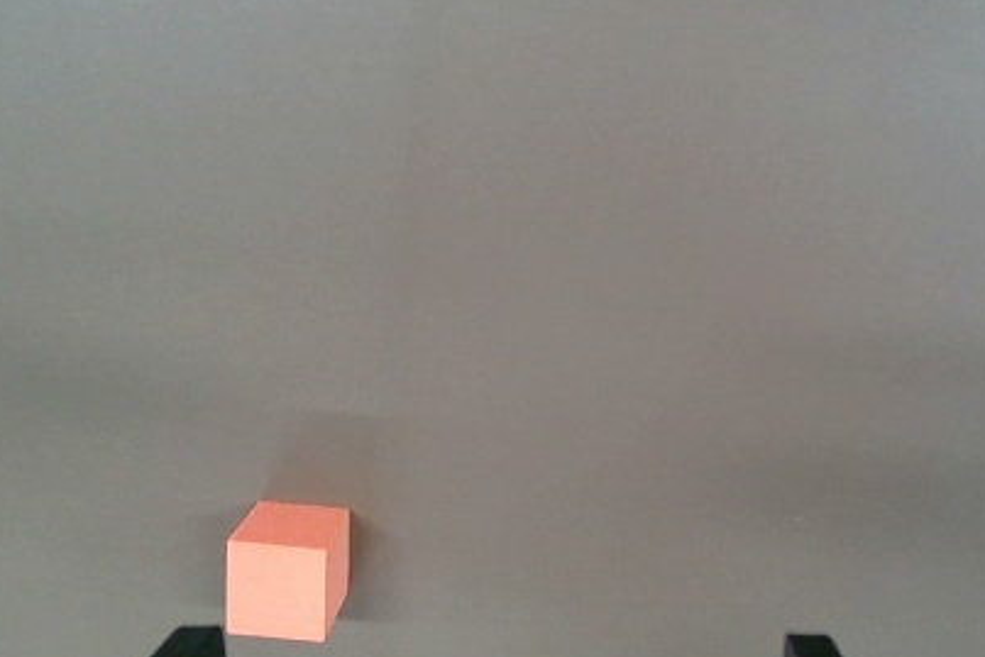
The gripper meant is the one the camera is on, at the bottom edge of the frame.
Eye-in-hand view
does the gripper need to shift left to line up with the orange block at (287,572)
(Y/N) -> Y
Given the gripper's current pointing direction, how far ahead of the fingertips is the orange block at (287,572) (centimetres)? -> roughly 38.7 centimetres
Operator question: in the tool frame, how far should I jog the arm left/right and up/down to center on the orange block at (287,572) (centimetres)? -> 15.8 centimetres to the left, then 14.5 centimetres down
